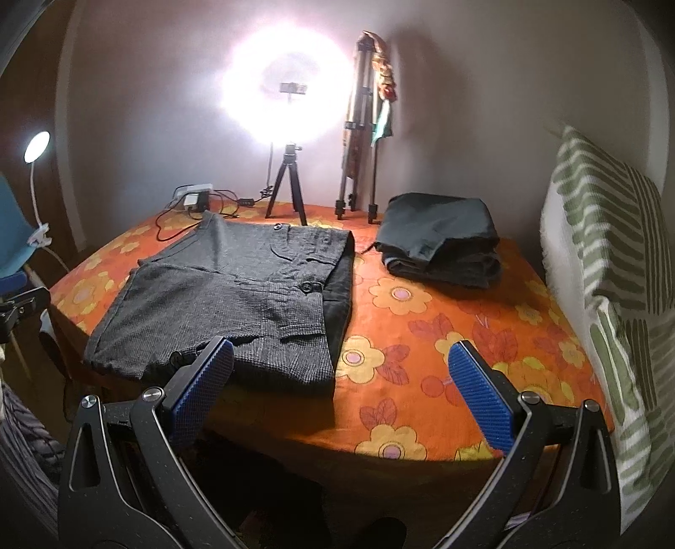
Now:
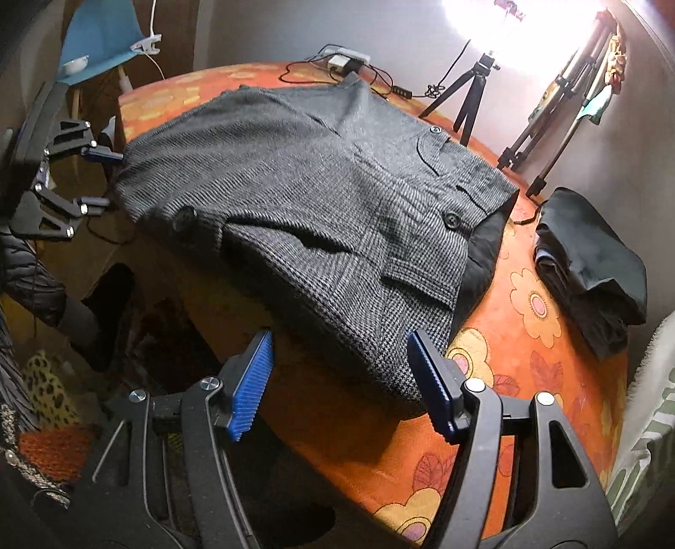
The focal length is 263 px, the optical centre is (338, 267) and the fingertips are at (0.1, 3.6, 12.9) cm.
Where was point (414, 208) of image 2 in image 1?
[280, 294]
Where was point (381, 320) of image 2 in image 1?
[286, 357]
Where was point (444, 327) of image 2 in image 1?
[323, 344]
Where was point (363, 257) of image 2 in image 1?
[265, 336]
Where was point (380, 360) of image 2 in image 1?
[294, 372]
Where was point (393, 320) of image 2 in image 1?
[293, 354]
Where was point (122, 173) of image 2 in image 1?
[101, 354]
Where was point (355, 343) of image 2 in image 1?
[277, 369]
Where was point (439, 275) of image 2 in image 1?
[309, 322]
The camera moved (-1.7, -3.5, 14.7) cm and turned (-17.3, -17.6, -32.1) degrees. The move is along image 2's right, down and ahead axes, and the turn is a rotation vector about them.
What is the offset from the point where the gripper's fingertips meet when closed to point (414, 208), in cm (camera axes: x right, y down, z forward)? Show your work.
In image 1: (280, 294)
Lens distortion: too large to triangulate
Depth ≈ 21.6 cm
Right of the camera ≈ 6.6 cm
Down from the camera ≈ -5.1 cm
From the fingertips = (right, down, depth) − fingertips = (6.6, -5.1, 21.6) − (0.1, 3.6, 12.9) = (6.5, -8.7, 8.7) cm
Is that point where the fingertips would close? no
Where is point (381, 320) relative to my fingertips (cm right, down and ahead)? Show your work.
In image 1: (286, 357)
Lens distortion: small
Without the rotation = (286, 357) rotated by (17.3, 17.6, 32.1) degrees = (349, 260)
Shift in y = 260 − 320 = -60 px
Pixels from centre = 260 − 267 = -7 px
Depth = (focal length × move down − pixels from centre × move ahead) / shift = (263 × (-3.5) − (-7) × 14.7) / (-60) = (-920.5 − (-102.9)) / (-60) = -817.6 / (-60) = 13.6 cm
Right of the camera = (x − centre x) × depth / focal length = (381 − 338) × 13.6 / 263 = 2.2 cm
Down from the camera = (y − centre y) × depth / focal length = (320 − 267) × 13.6 / 263 = 2.7 cm
From the fingertips = (right, down, depth) − fingertips = (2.2, 2.7, 13.6) − (0.1, 3.6, 12.9) = (2.1, -0.9, 0.7) cm
Is that point where the fingertips would close? maybe
